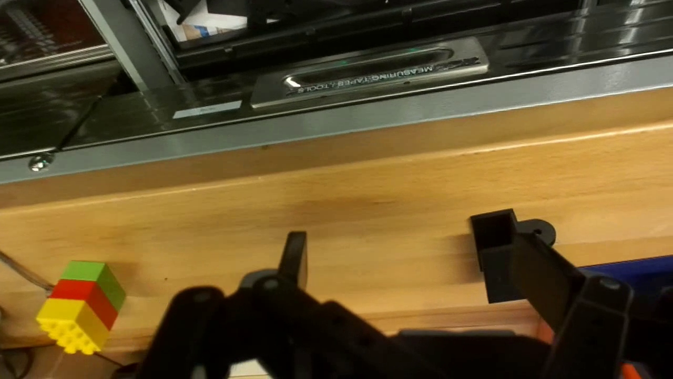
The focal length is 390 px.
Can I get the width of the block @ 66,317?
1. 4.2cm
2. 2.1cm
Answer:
1. 4.2cm
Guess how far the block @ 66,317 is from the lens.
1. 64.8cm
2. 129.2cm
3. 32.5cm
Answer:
3. 32.5cm
